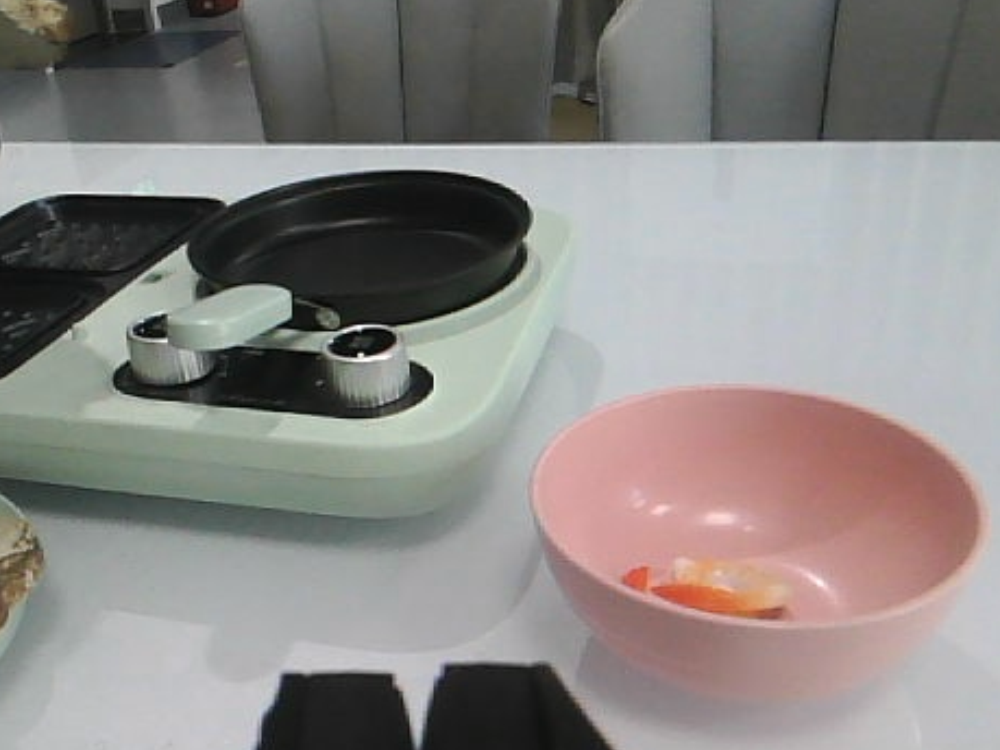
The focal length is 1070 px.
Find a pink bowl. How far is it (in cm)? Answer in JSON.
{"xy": [802, 487], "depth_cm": 37.9}
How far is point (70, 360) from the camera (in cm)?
45.7
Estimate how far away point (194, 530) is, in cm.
44.5
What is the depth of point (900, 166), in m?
0.751
